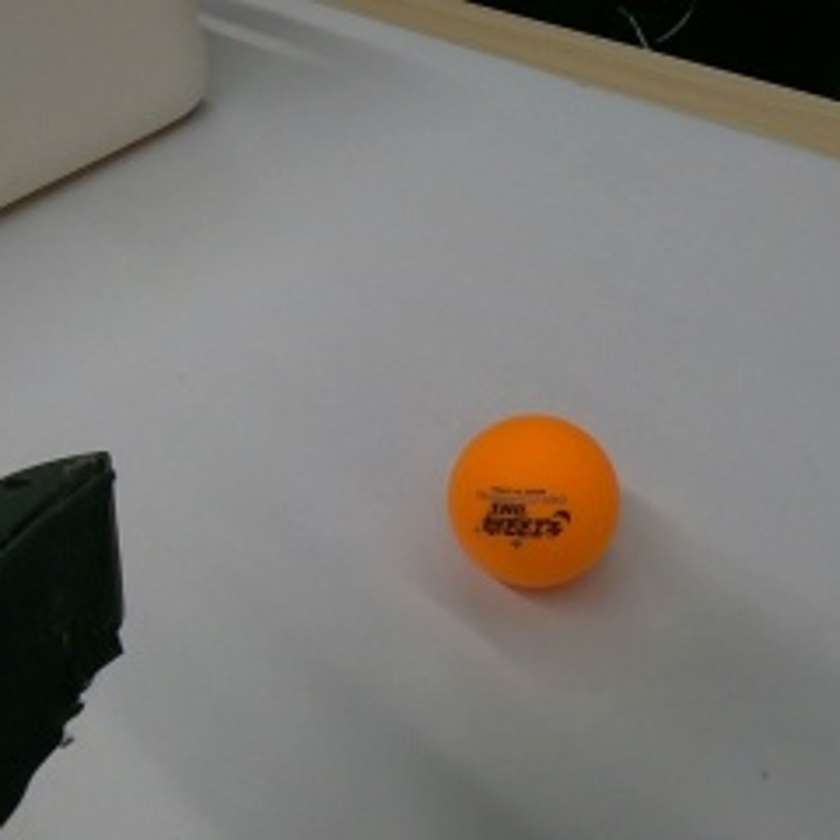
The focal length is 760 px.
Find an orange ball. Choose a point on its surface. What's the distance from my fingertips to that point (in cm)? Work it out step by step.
Where the fingertips would meet: pixel (472, 464), depth ≈ 11.2 cm
Orange ball: pixel (533, 502), depth ≈ 16.3 cm
Forward = object depth - fingertip depth = 16.3 - 11.2 = 5.1 cm
Right of the fingertips ≈ 1.7 cm
Down from the fingertips ≈ 1.1 cm
Straight-line distance = √(forward² + right² + down²) = √(5.1² + 1.7² + 1.1²) = 5.5 cm
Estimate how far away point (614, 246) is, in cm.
27.3
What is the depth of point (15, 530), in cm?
7.0
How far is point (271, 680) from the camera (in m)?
0.17
